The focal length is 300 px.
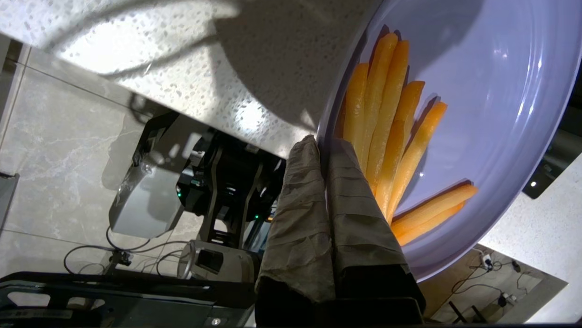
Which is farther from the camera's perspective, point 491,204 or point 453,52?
point 491,204

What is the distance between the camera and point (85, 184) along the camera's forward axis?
1.079 meters

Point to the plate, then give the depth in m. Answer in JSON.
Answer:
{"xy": [506, 88], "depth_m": 0.191}

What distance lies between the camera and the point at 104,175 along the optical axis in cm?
108.0

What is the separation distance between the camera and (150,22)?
0.638ft

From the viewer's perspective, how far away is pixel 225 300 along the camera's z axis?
1.311ft

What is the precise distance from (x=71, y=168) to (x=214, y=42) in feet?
3.569

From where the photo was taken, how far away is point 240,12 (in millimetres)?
208

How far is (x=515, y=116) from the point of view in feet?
0.652

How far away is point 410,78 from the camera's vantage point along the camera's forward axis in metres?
0.164

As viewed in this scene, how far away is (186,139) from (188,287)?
1.813 ft

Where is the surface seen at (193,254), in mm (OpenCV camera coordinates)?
(-260, 241, 801)

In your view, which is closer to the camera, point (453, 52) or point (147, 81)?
point (453, 52)

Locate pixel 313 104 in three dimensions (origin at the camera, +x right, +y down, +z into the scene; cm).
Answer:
(1.9, -5.1, 25.9)

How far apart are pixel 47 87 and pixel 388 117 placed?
1099 millimetres

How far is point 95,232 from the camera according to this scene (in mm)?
1179

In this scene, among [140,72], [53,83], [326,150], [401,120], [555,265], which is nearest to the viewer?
[326,150]

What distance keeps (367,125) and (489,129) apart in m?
0.116
